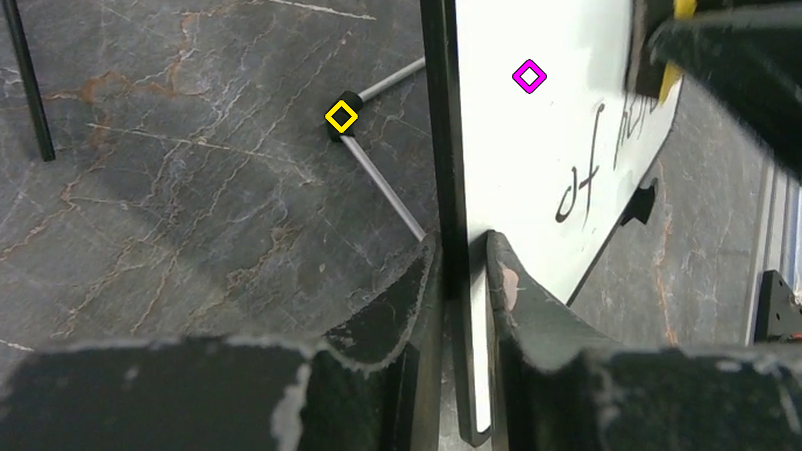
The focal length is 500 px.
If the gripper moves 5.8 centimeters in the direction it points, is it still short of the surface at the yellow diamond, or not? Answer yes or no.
yes
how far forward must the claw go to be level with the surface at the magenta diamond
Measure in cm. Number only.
3
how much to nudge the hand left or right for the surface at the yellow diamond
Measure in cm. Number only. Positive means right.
-6
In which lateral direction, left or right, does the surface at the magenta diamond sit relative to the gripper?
right
